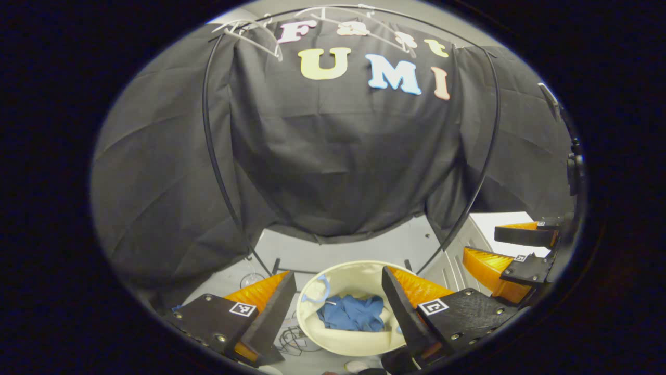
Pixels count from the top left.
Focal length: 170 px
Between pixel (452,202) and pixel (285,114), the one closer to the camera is pixel (285,114).
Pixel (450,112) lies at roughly 0.75 m from the camera.
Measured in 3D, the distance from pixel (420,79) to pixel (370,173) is 0.73 m.
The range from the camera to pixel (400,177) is 0.92 m.
